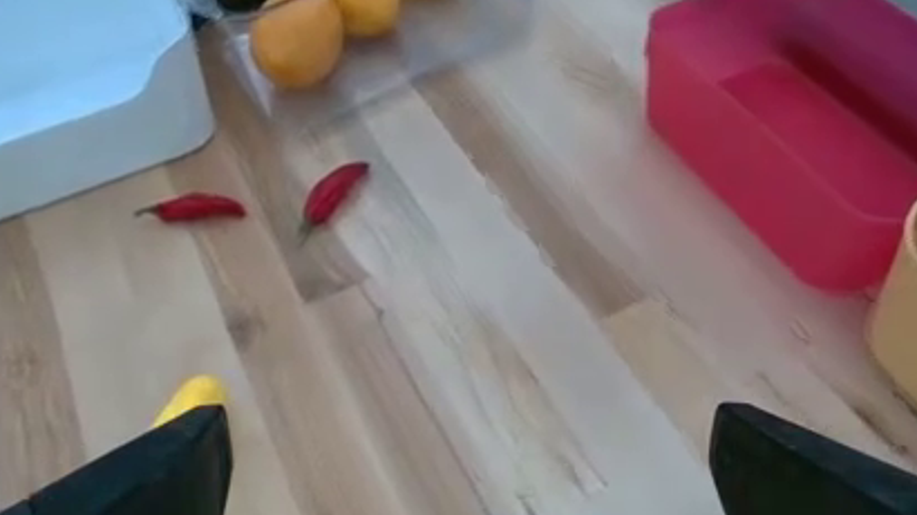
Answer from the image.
Operator: Lateral offset direction of the red chili at (329, 195) relative to the TCP: left or right?
(1) right (2) left
Robot: 2
Operator: Tell me the along-axis distance from the gripper's tips to the red chili at (329, 195).
(1) 51.0 centimeters (2) 22.5 centimeters (3) 33.9 centimeters
Robot: 3
